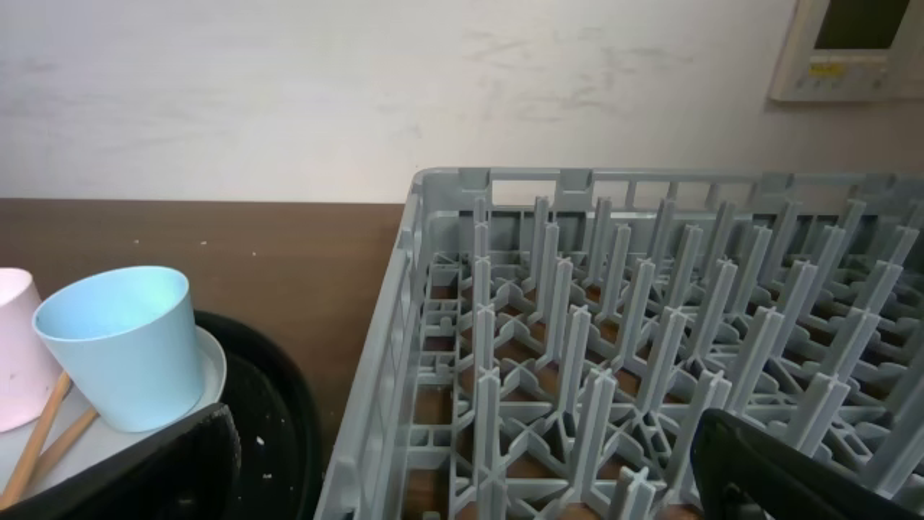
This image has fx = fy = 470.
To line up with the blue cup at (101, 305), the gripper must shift left.
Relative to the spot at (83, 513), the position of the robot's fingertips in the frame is higher.
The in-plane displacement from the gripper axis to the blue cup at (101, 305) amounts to 22.6 centimetres to the left and 7.7 centimetres down.
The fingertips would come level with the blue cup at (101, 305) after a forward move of 18.1 centimetres.
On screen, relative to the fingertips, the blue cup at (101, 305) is higher.
